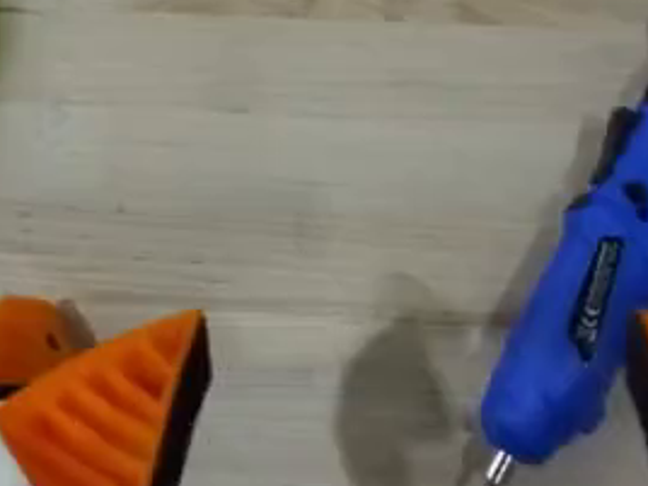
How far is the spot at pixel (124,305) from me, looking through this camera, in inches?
16.4 inches

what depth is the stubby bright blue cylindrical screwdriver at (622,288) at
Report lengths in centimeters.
34.3 centimeters

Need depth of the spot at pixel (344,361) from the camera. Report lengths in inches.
15.7 inches

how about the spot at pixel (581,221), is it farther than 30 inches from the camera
no

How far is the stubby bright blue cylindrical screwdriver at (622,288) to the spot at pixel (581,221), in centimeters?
3.2 centimeters

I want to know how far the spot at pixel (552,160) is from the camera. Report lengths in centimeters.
39.3 centimeters

